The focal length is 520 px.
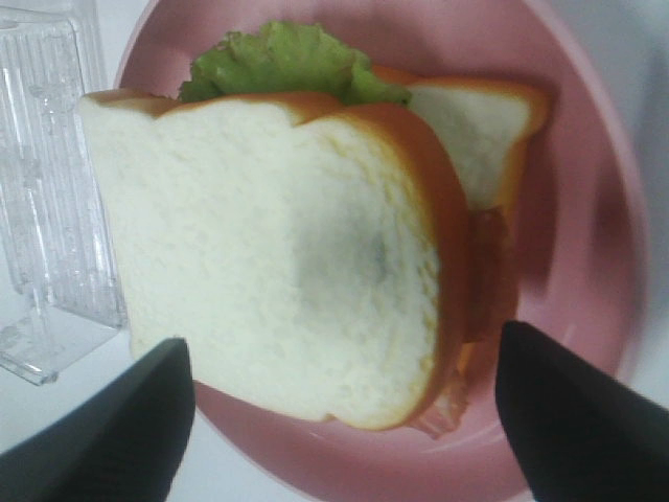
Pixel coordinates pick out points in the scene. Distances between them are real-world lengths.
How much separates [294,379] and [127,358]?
18.7 centimetres

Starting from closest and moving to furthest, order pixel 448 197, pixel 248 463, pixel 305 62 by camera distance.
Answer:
pixel 448 197, pixel 305 62, pixel 248 463

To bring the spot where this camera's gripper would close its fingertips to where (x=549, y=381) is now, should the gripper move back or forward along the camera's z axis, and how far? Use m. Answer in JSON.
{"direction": "back", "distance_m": 0.026}

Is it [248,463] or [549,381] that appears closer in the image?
[549,381]

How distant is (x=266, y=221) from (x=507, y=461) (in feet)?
0.366

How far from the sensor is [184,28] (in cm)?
19.2

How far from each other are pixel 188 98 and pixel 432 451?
6.33 inches

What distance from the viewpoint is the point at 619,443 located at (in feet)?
0.241

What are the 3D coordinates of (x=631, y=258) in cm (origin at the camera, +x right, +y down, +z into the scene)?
(8.9, 0.8, 15.7)

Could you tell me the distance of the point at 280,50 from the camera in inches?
6.61

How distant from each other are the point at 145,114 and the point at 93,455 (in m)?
0.114

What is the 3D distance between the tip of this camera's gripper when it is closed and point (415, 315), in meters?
0.029

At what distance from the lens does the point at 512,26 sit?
140 millimetres

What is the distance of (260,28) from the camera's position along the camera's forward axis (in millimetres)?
172

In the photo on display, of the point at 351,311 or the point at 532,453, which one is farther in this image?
the point at 351,311

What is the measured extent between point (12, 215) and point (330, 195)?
0.288 metres

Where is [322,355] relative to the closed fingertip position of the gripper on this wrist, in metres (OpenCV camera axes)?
(-0.004, 0.006, 0.036)

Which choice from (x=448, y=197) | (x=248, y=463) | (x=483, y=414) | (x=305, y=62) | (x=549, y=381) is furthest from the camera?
(x=248, y=463)

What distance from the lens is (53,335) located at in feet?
1.030

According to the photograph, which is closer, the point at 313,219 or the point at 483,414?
the point at 313,219

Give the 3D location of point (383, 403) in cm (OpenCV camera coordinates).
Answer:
(1.4, 4.8, 14.8)

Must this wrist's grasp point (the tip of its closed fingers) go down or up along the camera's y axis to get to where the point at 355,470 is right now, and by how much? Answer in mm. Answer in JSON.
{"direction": "down", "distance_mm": 65}

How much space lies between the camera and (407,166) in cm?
12.6

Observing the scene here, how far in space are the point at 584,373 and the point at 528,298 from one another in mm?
78

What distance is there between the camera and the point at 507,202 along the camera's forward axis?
149 millimetres

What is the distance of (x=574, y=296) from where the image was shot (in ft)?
0.508

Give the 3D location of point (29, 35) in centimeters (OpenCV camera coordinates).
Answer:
(-15.9, -10.3, 27.6)
